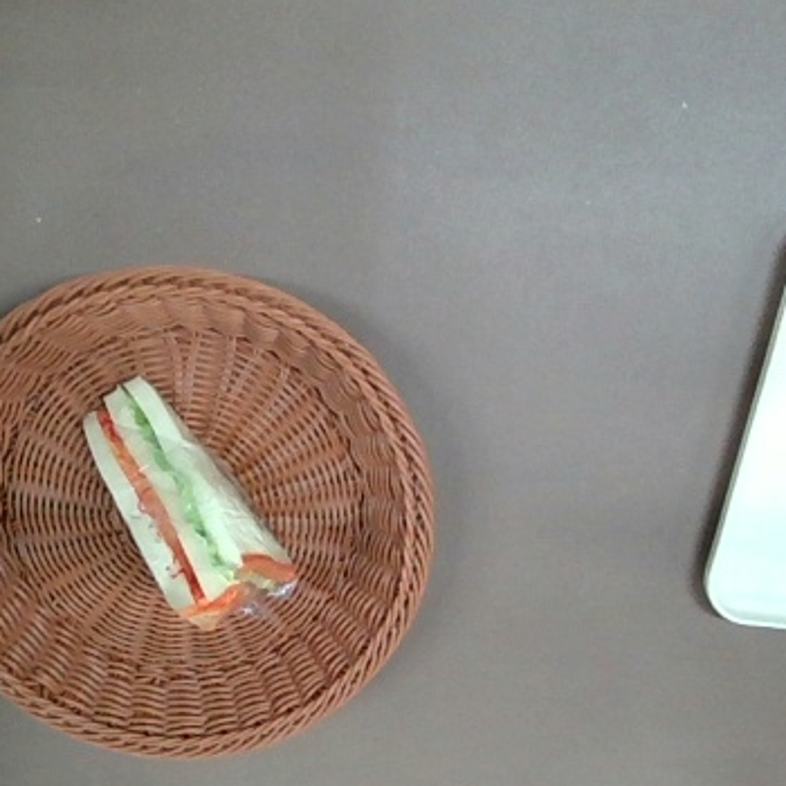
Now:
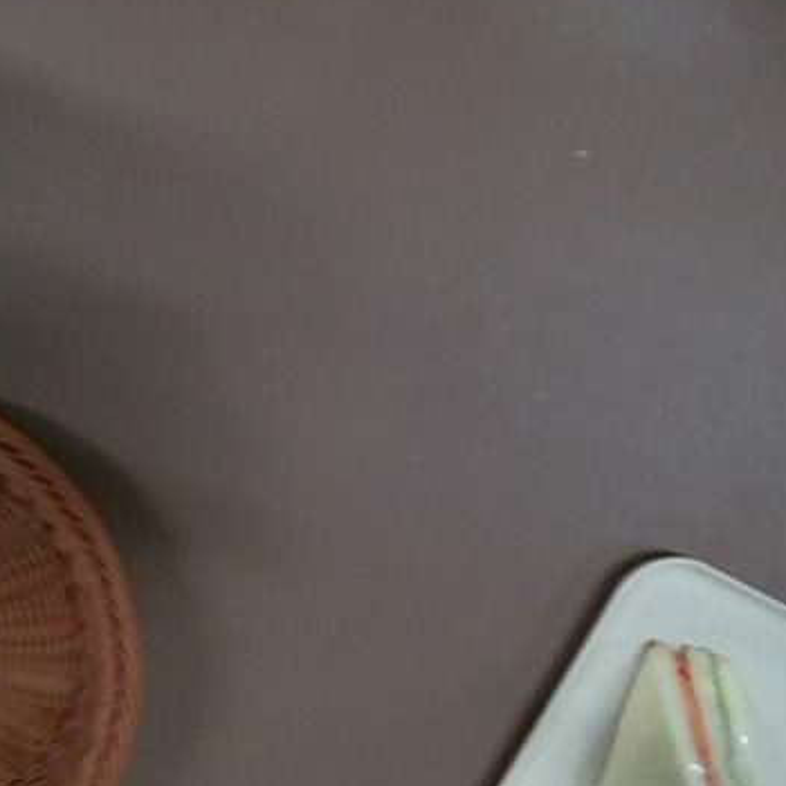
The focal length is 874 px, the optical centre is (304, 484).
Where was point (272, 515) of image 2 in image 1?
[479, 294]
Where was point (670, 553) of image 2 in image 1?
out of view
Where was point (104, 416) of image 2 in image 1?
[310, 258]
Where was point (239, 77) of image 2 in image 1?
out of view
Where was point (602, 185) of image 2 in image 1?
out of view
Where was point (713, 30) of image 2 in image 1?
out of view
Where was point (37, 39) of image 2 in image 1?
out of view
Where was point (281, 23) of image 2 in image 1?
out of view
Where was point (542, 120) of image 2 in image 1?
out of view
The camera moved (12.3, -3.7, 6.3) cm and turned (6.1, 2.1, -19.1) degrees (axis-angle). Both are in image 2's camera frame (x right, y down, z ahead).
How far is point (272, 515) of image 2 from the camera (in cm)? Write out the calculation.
Match in image 1: (479, 294)
Lens distortion: small
Corrected for the turn = (479, 294) rotated by (-6.1, -2.1, 19.1) degrees = (480, 450)
Disparity in x = 480 − 272 = 208 px
Pixels from centre = 480 − 304 = 176 px
Depth = (focal length × move right − pixels from centre × move ahead) / disparity = (874 × 12.3 − 176 × 6.3) / 208 = (10750.2 − 1108.8) / 208 = 9641.4 / 208 = 46.4 cm
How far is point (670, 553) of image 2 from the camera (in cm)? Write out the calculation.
Match in image 1: out of view, so can't triangulate
Estimated depth ≈ 46.1 cm
